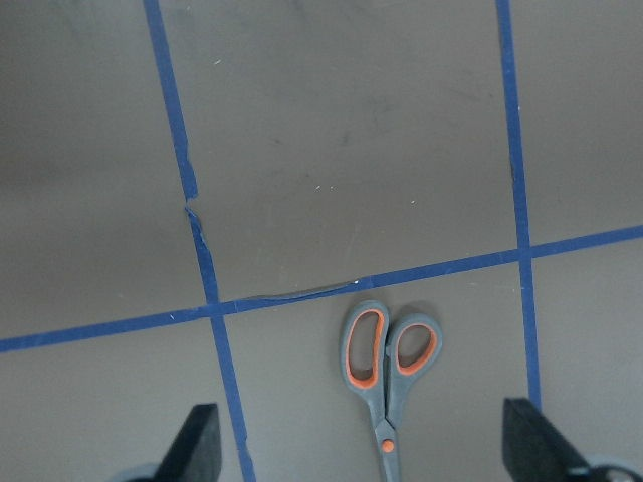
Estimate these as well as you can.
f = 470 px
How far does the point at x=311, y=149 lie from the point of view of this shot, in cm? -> It's 33.1 cm away.
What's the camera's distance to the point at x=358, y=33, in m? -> Roughly 0.321 m.
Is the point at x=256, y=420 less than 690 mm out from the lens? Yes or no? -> Yes.
